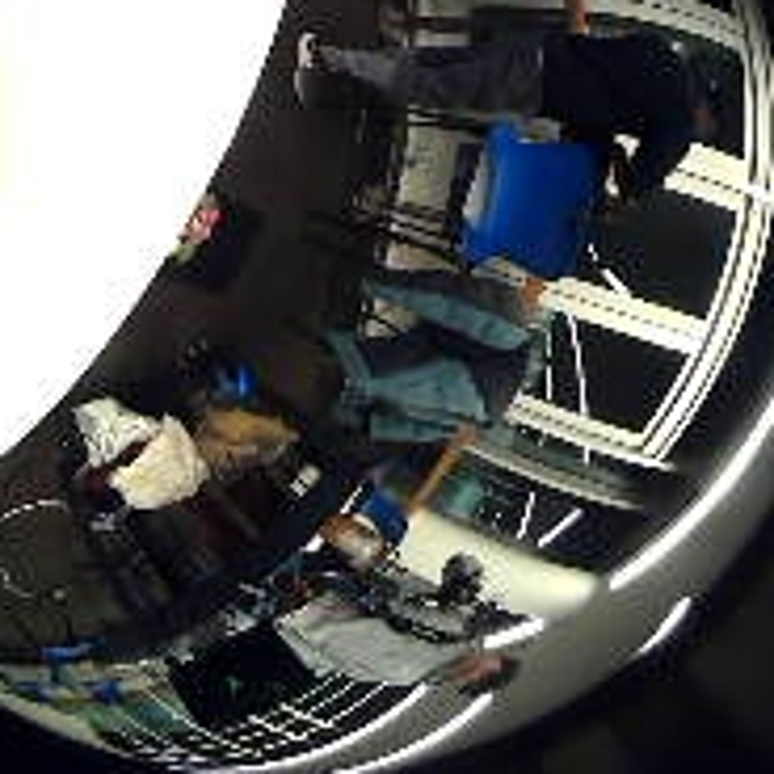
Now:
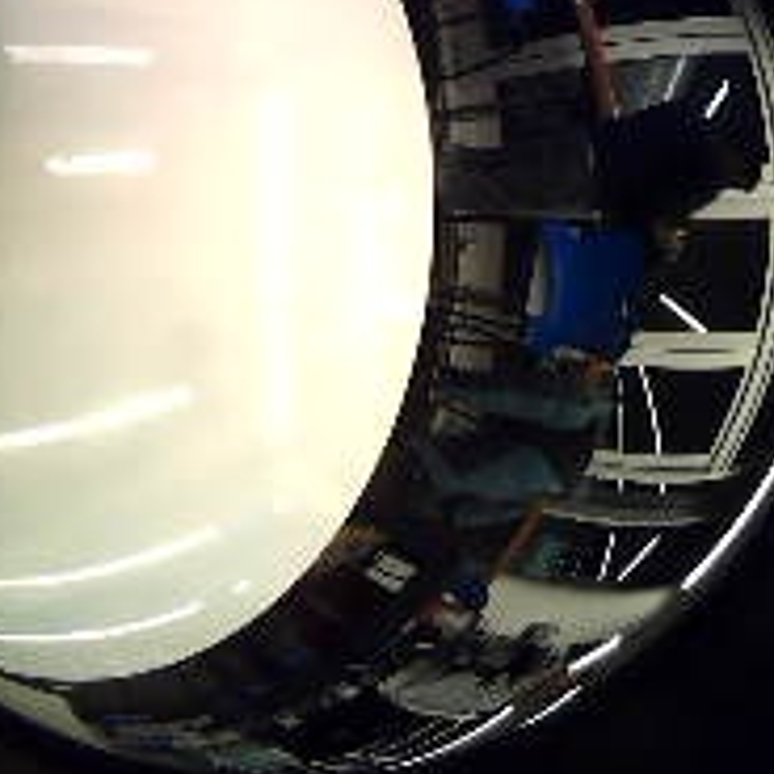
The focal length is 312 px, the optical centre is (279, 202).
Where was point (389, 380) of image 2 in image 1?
[209, 58]
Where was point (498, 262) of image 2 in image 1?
[445, 184]
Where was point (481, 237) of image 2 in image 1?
[432, 159]
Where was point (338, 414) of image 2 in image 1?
[113, 45]
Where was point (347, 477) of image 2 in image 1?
[134, 185]
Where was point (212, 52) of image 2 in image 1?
out of view
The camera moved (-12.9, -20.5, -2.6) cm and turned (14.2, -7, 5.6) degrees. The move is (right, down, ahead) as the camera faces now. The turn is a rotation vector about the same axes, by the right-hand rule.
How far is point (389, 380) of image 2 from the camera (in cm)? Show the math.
Same point in image 1: (209, 58)
Lens distortion: too large to triangulate
Depth by eye: about 25.1 cm
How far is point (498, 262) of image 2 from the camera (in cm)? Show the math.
Same point in image 1: (445, 184)
Lens distortion: too large to triangulate
Depth by eye: about 201.9 cm
